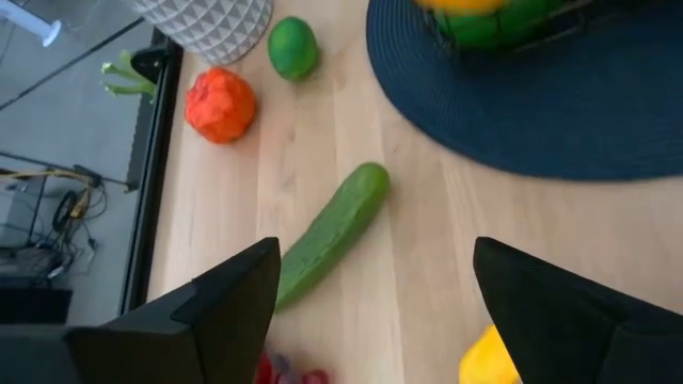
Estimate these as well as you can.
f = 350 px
dist the point at (360, 24) to the cucumber @ (328, 232)? I need it in centimeters. Reply in plain English. -> Somewhere around 22.9 centimeters.
dist the point at (45, 186) to the point at (252, 317)? I need it in centimeters. Reply in plain English. -> Somewhere around 314.7 centimeters.
dist the point at (352, 272) to the point at (332, 155)? I need it in centimeters. Reply in plain English. -> Somewhere around 11.1 centimeters.
dist the point at (104, 120) to the point at (450, 36)? I need it in centimeters. Reply in plain English. -> Somewhere around 286.5 centimeters.
Could you check if the cucumber @ (328, 232) is closer to the camera than 20 centimeters? -> no
Quick one: depth of the point at (104, 120)? I need it in centimeters. Reply in plain English. -> Roughly 244.5 centimeters from the viewpoint.
please estimate depth for the point at (352, 272)
I need it in centimeters. Reply in plain English. -> The point at (352, 272) sits about 28.1 centimeters away.
